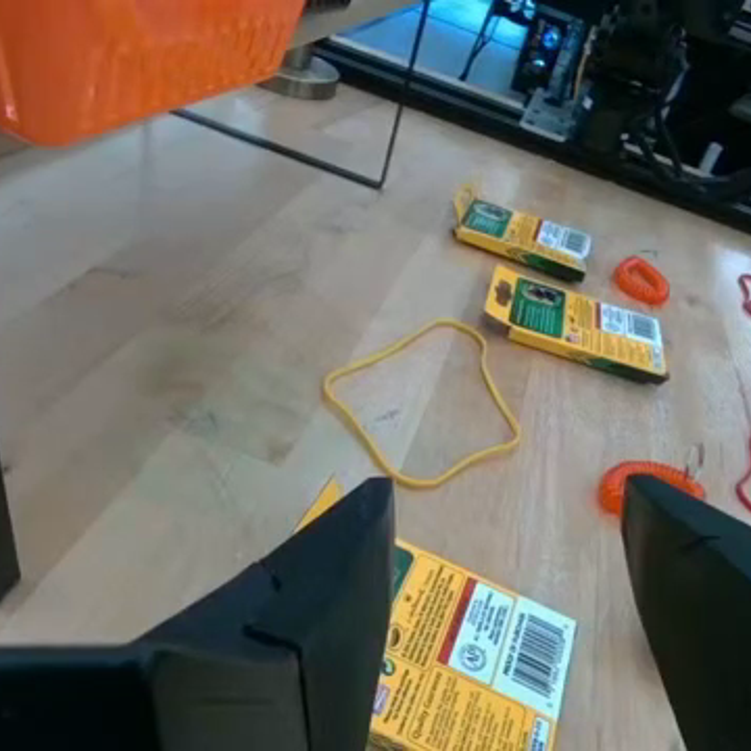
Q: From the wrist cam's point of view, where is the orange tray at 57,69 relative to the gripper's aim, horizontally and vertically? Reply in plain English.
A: The end effector points straight at the orange tray at 57,69 after shifting 83 millimetres left and 68 millimetres up.
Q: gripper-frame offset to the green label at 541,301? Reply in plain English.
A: Using the gripper's own axes, the move from the fingertips to the green label at 541,301 is 51 millimetres right, 41 millimetres down and 317 millimetres forward.
